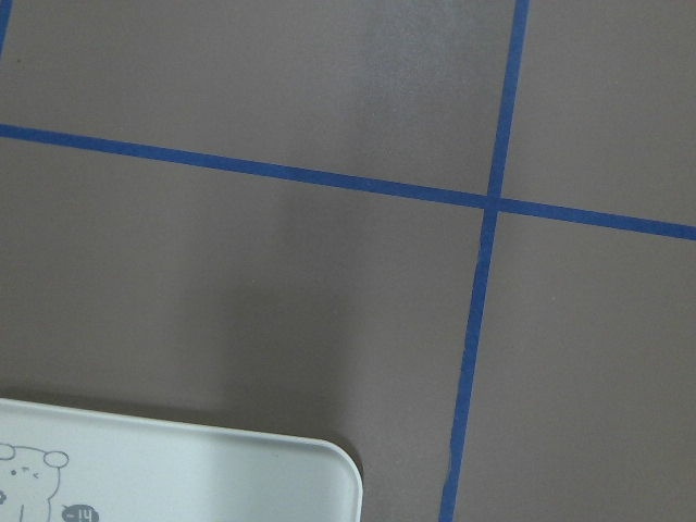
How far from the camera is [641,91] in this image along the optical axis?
0.375 metres

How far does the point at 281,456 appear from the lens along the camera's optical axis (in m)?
0.370

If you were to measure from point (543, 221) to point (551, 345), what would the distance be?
0.092 meters

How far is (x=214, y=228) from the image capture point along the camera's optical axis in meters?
0.382

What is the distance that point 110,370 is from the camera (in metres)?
0.380

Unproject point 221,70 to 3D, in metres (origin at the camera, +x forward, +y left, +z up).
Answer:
(0.386, 0.096, 0.146)

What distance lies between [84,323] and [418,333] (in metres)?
0.252

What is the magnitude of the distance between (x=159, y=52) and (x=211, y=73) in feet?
0.145

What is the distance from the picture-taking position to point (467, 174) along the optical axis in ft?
1.236

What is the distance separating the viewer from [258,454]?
0.370m

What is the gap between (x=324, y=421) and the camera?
373mm

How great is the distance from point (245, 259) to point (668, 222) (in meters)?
0.315

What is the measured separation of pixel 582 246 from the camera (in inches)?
14.64

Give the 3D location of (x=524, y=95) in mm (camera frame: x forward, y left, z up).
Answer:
(378, -134, 124)

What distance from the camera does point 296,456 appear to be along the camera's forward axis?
369mm

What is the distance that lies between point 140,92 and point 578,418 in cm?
40.9

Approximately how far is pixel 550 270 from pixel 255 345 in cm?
22.6

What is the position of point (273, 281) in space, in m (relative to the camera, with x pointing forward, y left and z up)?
(0.378, 0.055, -0.015)
